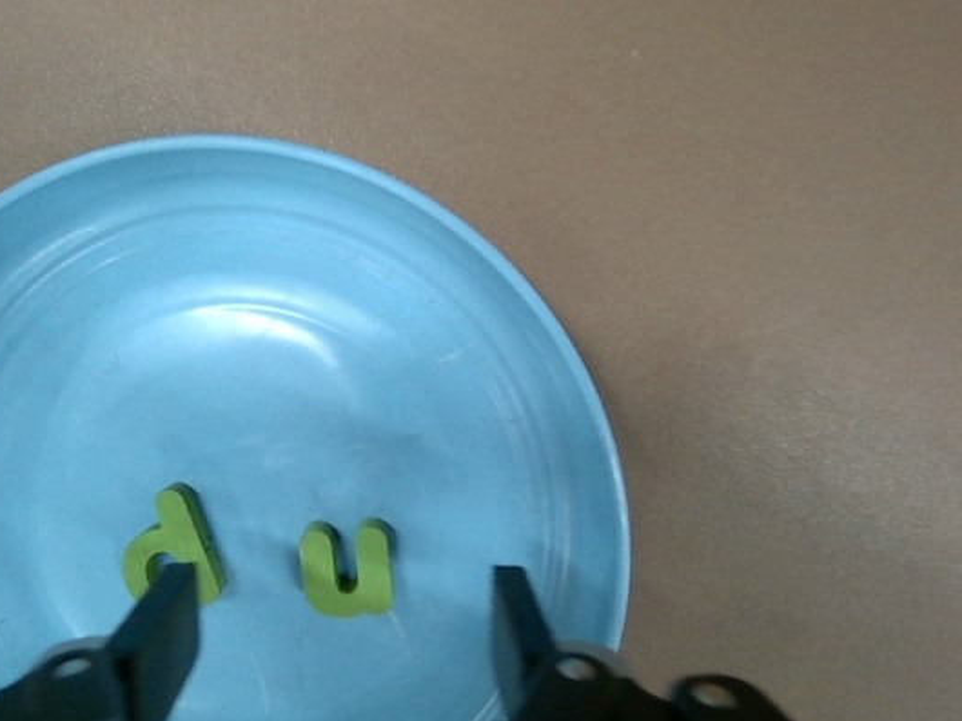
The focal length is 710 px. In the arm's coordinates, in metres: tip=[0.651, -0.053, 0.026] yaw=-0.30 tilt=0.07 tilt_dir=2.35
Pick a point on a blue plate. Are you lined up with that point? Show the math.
Blue plate: at (20, 313)
Going straight down, the gripper lands at: (351, 591)
Gap right in the image ≈ -0.085 m
Gap up in the image ≈ 0.074 m
Image right, in the arm's axes = (cos(yaw), sin(yaw)) = (cos(-0.30), sin(-0.30)) = (0.955, -0.296)
Image up, in the arm's axes = (-sin(yaw), cos(yaw)) = (0.296, 0.955)
Move = gap right · image right + gap up · image up = -0.085 · (0.955, -0.296) + 0.074 · (0.296, 0.955) = (-0.059, 0.096) m
New position = tip + move = (0.651, -0.053) + (-0.059, 0.096) = (0.592, 0.043) m
Distance to move = √((-0.059)² + 0.096²) = 0.113 m
Lined up (within 0.02 m)? 0.113 ≥ 0.02, so no
